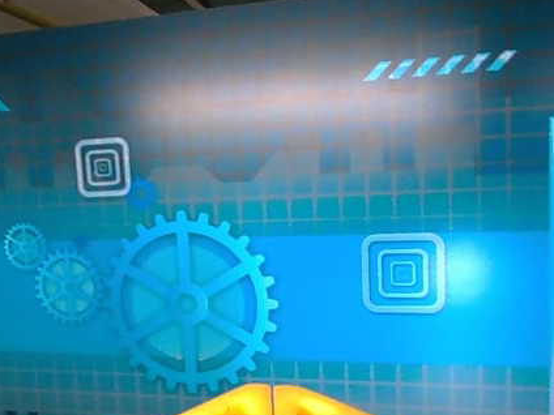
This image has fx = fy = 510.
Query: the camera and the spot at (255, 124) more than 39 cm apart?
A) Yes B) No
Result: A) Yes
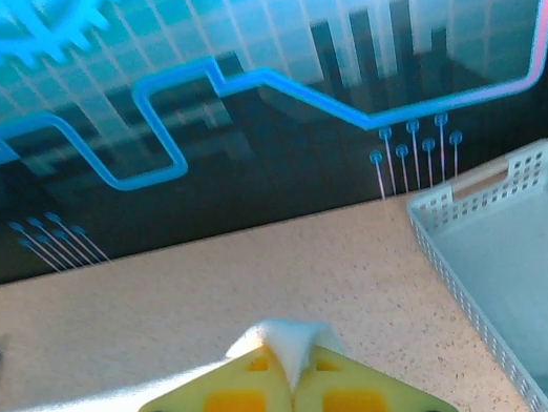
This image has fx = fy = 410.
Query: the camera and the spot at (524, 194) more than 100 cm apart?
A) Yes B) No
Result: B) No
